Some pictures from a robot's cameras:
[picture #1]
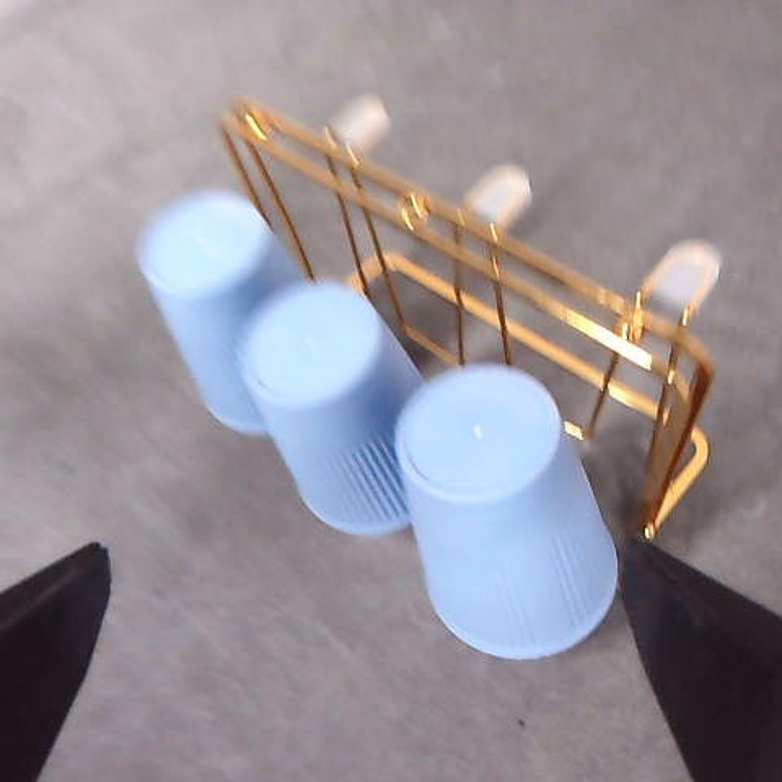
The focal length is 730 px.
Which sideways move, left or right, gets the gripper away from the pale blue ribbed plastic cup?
Left.
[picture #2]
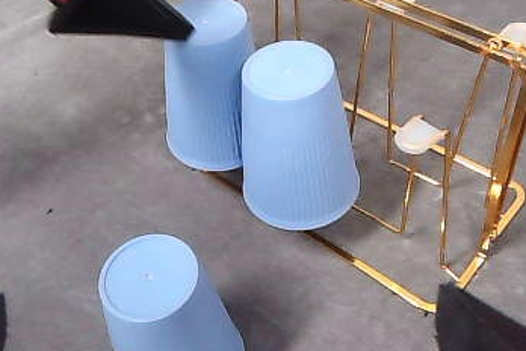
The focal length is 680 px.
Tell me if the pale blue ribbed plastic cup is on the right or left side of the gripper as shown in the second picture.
Left.
